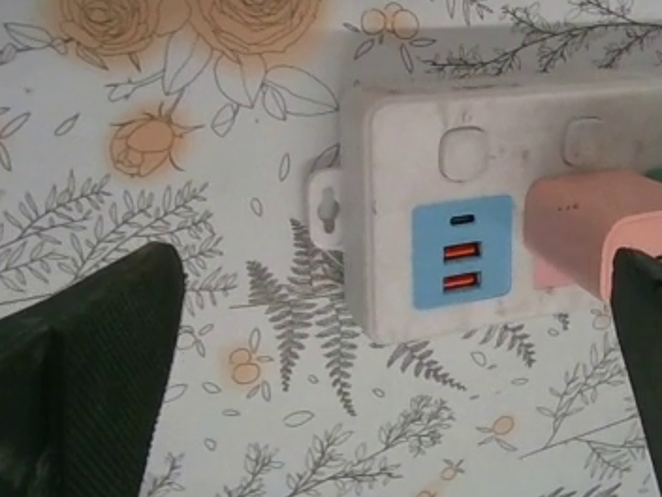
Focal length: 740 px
For the white power strip at (661, 117) to line up with the gripper, a person would need to move it in this view to the left.
The gripper backs away from the pink plug at (580, 217) by moving to the left.
The pink plug at (580, 217) is the target; the vertical direction the white power strip at (661, 117) needs to travel in the image is down.
